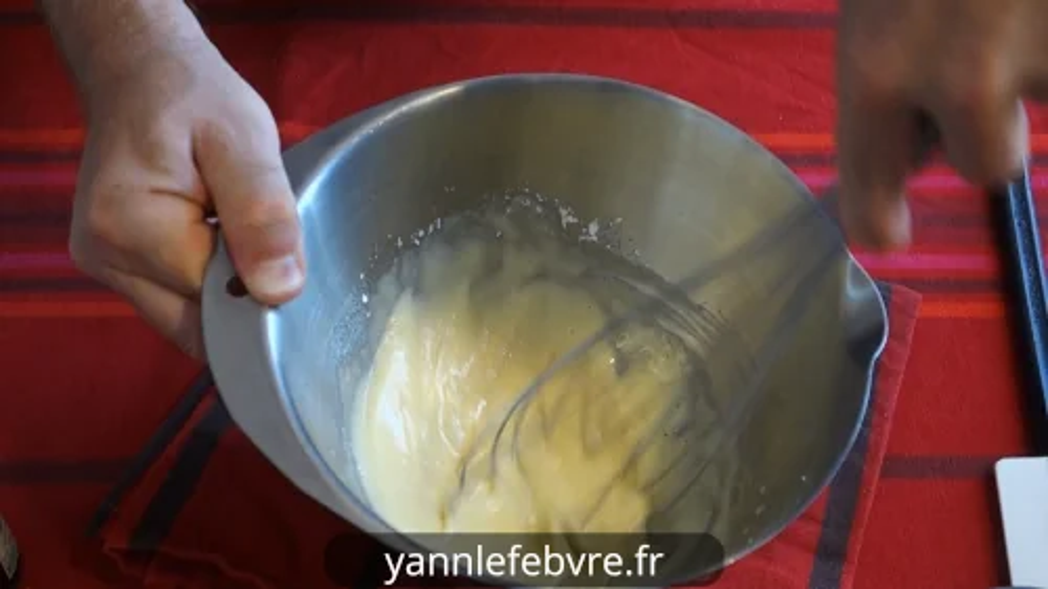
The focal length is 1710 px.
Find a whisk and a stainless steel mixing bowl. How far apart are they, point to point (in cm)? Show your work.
Whisk: pixel (705, 357), depth ≈ 71.2 cm
Stainless steel mixing bowl: pixel (587, 170), depth ≈ 70.2 cm
Difference across the image ≈ 9.1 cm
Depth difference = 71.2 − 70.2 = 1.0 cm
Straight-line distance = √(difference across the image² + depth difference²) = √(9.1² + 1.0²) = 9.2 cm
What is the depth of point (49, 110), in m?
0.799
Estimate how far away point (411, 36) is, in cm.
83.5
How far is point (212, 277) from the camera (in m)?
0.595
